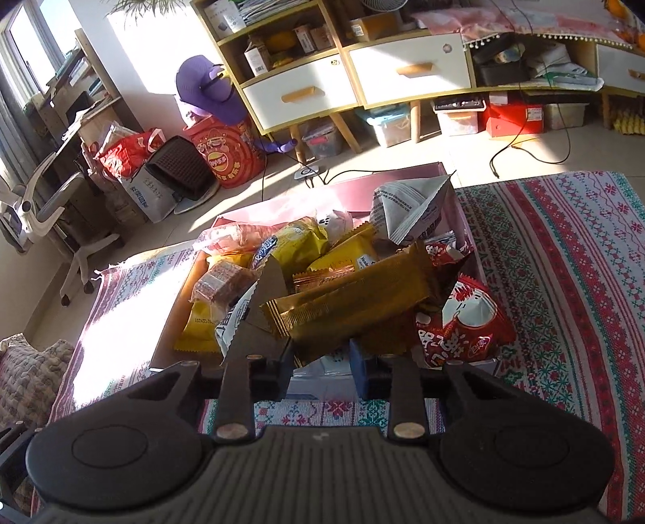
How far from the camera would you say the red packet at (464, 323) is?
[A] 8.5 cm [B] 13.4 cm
B
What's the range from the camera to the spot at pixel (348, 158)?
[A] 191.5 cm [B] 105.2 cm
B
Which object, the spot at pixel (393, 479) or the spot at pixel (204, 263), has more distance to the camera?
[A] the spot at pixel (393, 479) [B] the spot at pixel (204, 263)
B
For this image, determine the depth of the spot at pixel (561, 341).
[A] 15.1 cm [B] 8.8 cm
A
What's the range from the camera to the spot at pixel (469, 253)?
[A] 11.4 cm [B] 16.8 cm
B
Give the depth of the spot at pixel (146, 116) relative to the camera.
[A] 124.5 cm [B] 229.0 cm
A
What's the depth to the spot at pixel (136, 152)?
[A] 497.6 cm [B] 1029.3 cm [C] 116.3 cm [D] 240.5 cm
C
